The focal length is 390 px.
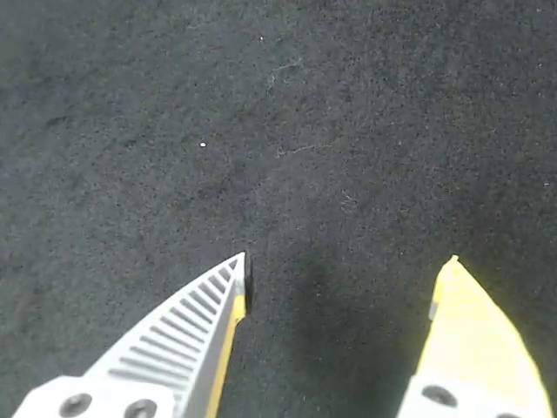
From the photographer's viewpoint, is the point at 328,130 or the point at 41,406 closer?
the point at 41,406

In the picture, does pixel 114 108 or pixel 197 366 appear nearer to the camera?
pixel 197 366

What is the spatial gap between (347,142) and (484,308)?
0.303ft

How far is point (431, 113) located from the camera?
0.175 metres

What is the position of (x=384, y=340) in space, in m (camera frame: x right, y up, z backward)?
(0.047, -0.056, -0.163)

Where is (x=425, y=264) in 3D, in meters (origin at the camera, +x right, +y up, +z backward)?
(0.066, -0.025, -0.168)

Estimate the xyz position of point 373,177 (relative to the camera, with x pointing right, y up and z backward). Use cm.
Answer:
(4.5, 1.2, -17.0)

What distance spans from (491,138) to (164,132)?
0.142 m

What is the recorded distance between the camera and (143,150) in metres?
0.163

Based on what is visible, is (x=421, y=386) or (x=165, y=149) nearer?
(x=421, y=386)

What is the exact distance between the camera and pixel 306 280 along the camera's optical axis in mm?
163

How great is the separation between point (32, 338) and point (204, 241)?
2.93 inches

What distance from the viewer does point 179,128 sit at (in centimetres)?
16.5

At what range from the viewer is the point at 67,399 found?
0.070 metres

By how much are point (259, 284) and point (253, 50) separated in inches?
3.92

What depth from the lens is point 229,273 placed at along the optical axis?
115 millimetres

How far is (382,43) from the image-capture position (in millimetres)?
176

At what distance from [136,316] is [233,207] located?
5.7cm

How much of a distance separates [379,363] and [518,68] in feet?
0.476

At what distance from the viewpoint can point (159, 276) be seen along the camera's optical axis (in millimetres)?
159

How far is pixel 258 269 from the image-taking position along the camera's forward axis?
16.2cm
